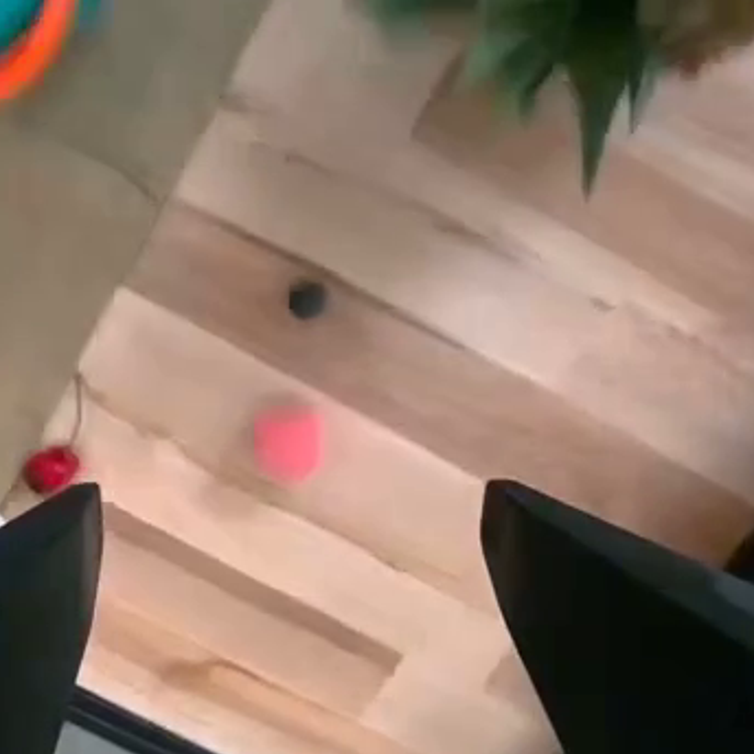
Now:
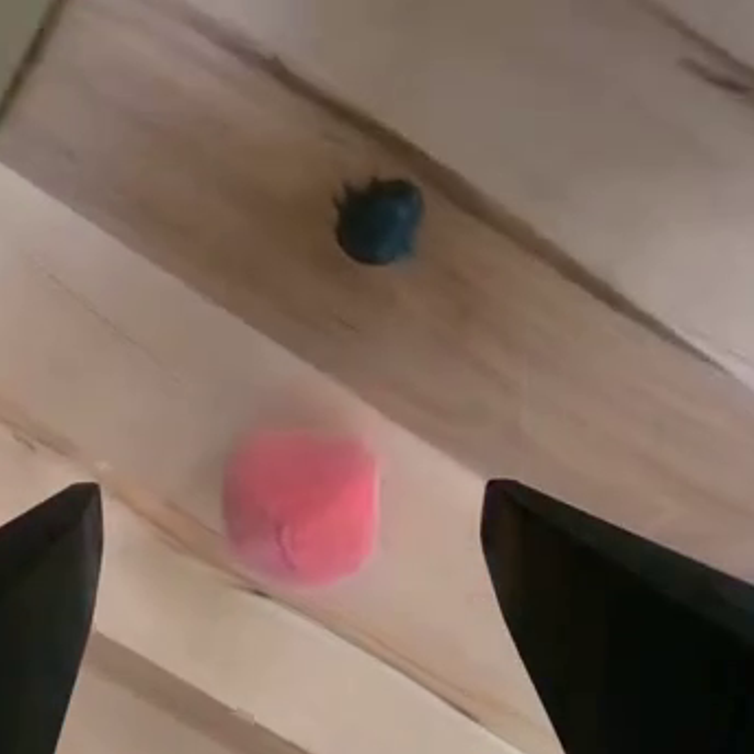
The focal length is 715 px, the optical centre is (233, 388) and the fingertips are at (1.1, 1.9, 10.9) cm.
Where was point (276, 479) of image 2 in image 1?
[272, 436]
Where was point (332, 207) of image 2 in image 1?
[286, 297]
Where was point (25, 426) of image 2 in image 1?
[141, 423]
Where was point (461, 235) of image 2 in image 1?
[346, 303]
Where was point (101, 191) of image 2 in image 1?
[177, 300]
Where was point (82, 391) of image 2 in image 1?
[171, 401]
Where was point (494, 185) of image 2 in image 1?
[358, 280]
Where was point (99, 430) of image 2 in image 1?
[181, 422]
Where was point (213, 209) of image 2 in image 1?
[231, 303]
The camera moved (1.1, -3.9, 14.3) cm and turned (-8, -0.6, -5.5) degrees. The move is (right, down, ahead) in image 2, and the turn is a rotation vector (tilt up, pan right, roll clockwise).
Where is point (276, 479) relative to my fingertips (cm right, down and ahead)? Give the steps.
In image 1: (272, 436)
Lens distortion: small
Without the rotation = (272, 436) rotated by (8, 0.6, 5.5) degrees = (280, 340)
Disparity in y = 340 − 479 = -139 px
Pixels from centre = 340 − 388 = -48 px
Depth = (focal length × move down − pixels from centre × move ahead) / disparity = (715 × (-3.9) − (-48) × 14.3) / (-139) = (-2788.5 − (-686.4)) / (-139) = -2102.1 / (-139) = 15.1 cm
Right of the camera = (x − centre x) × depth / focal length = (276 − 233) × 15.1 / 715 = 0.9 cm
Down from the camera = (y − centre y) × depth / focal length = (479 − 388) × 15.1 / 715 = 1.9 cm
From the fingertips = (right, down, depth) − fingertips = (0.9, 1.9, 15.1) − (1.1, 1.9, 10.9) = (-0.2, 0.0, 4.2) cm
Between the fingers? no
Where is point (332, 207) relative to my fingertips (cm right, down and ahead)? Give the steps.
In image 1: (286, 297)
Lens distortion: small
Without the rotation = (286, 297) rotated by (8, 0.6, 5.5) degrees = (309, 199)
Disparity in x = 309 − 332 = -23 px
Pixels from centre = 309 − 233 = 76 px
Depth = (focal length × move right − pixels from centre × move ahead) / disparity = (715 × 1.1 − 76 × 14.3) / (-23) = (786.5 − 1086.8) / (-23) = -300.3 / (-23) = 13.1 cm
Right of the camera = (x − centre x) × depth / focal length = (332 − 233) × 13.1 / 715 = 1.8 cm
Down from the camera = (y − centre y) × depth / focal length = (207 − 388) × 13.1 / 715 = -3.3 cm
From the fingertips = (right, down, depth) − fingertips = (1.8, -3.3, 13.1) − (1.1, 1.9, 10.9) = (0.7, -5.2, 2.2) cm
Between the fingers? no
